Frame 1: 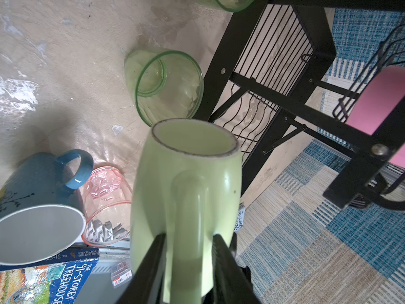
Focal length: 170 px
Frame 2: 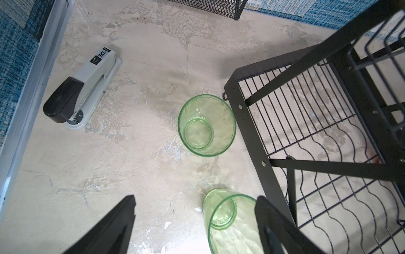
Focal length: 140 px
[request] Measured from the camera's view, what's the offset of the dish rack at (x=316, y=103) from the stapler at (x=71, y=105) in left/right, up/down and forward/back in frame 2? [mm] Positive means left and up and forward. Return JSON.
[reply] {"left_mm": -465, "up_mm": 16, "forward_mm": 101}
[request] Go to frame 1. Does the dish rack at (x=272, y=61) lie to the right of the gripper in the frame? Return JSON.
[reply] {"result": true}
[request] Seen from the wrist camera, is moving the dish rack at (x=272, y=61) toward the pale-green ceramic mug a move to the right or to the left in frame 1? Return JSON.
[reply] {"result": "left"}
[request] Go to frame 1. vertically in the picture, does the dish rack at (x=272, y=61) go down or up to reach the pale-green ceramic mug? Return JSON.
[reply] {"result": "down"}
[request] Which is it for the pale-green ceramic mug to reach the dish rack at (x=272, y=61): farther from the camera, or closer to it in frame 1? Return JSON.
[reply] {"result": "farther"}
